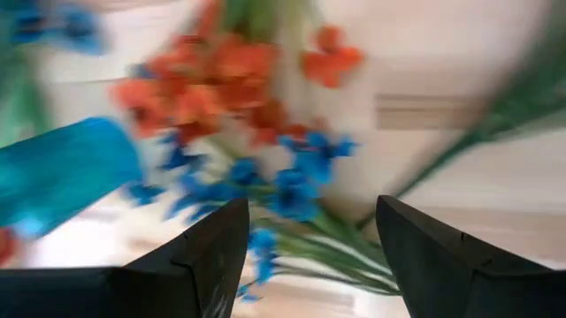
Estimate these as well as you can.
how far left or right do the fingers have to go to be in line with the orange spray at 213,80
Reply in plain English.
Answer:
Roughly 6.1 centimetres left.
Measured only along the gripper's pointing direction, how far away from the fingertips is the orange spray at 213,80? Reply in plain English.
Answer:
10.3 centimetres forward.
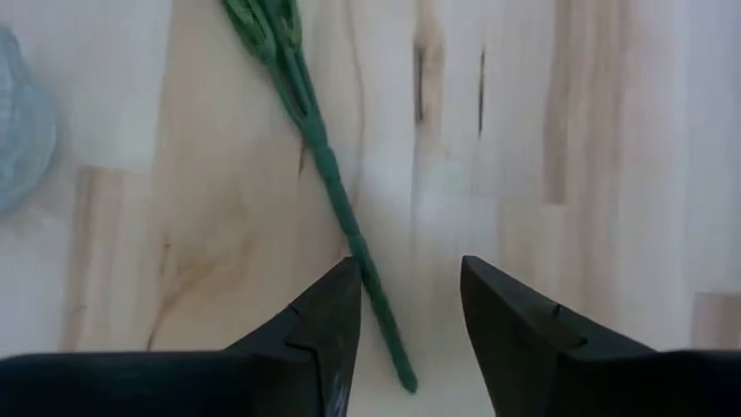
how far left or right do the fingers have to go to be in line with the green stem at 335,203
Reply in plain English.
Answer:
Roughly 2.4 centimetres left.
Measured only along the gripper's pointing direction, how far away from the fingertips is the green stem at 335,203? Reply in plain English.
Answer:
1.4 centimetres forward.
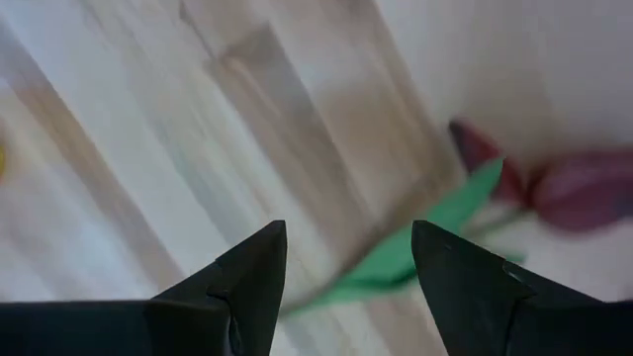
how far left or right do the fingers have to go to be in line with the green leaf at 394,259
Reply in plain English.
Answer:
Roughly 2.7 centimetres right.
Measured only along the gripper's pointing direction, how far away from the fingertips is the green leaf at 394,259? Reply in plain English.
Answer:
4.3 centimetres forward.
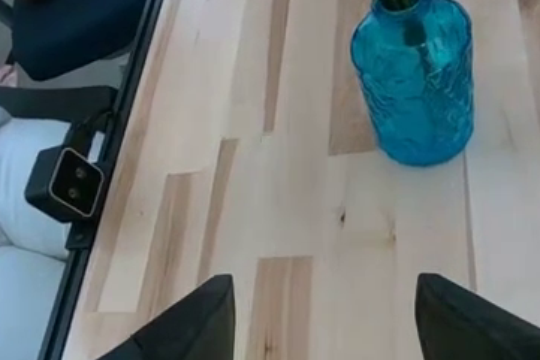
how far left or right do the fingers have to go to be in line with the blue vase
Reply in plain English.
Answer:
Roughly 5.6 centimetres right.
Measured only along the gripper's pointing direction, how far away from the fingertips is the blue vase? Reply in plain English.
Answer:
15.7 centimetres forward.
